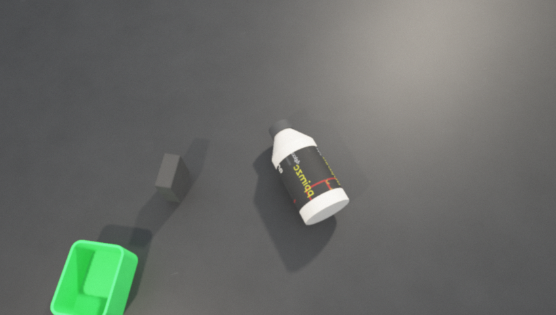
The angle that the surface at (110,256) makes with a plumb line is 90°.
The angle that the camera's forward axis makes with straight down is 24°.
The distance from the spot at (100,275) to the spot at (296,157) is 26 centimeters.
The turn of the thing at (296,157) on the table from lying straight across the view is 64°.
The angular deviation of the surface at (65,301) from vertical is 0°.
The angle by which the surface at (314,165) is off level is 15°.
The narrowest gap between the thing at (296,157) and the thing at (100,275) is 19 centimeters.
